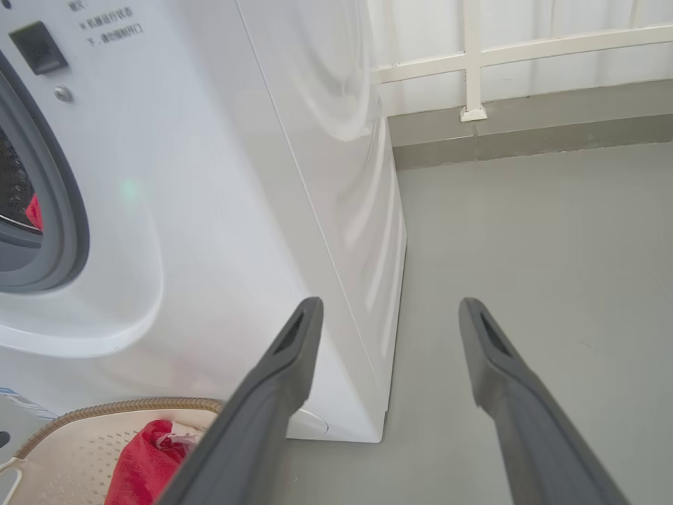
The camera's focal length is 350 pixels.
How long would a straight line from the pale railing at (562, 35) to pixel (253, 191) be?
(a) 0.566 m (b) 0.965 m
(b) 0.965 m
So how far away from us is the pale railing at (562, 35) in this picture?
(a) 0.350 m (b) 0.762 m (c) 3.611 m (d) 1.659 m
(b) 0.762 m
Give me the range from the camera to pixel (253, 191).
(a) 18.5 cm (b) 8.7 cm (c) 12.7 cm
(a) 18.5 cm
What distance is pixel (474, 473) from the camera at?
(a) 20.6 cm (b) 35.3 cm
(b) 35.3 cm
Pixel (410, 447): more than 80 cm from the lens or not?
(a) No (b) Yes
(a) No
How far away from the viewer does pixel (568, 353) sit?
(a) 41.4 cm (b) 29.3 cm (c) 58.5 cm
(a) 41.4 cm
